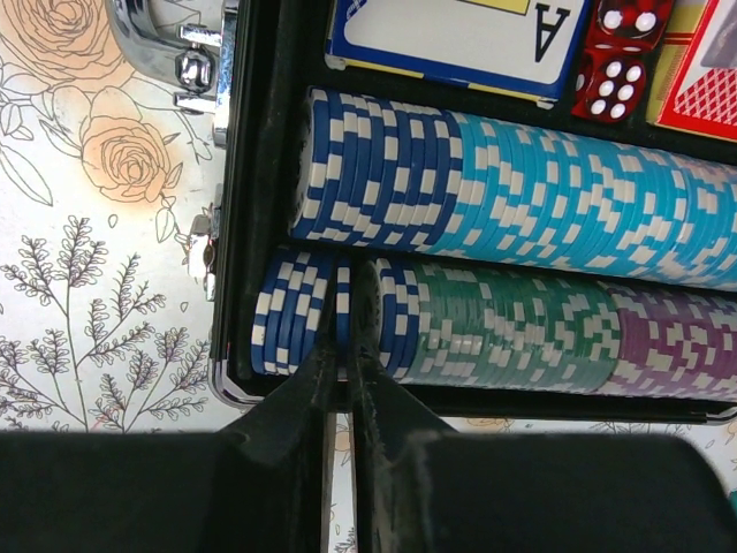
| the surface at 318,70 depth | 12.5 cm |
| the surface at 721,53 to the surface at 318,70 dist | 10.9 cm |
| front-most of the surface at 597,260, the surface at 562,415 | the surface at 597,260 |
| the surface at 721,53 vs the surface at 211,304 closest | the surface at 721,53 |
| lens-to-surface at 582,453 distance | 3.3 cm |
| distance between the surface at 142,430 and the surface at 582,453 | 19.7 cm |
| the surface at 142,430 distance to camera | 19.2 cm |
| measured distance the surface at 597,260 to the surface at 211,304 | 12.6 cm |
